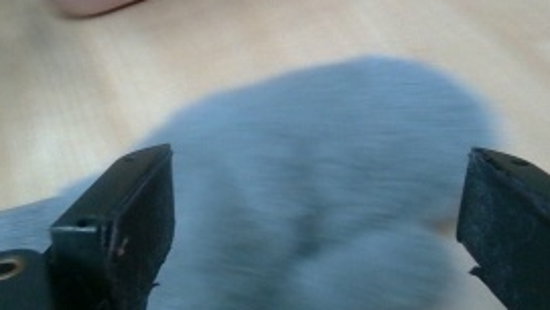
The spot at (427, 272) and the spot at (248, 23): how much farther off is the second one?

~8.9 cm

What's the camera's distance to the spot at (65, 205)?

~17.7 cm

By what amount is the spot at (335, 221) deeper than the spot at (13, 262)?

~9.6 cm

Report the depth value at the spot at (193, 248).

~15.8 cm

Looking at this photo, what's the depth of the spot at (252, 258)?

~15.4 cm

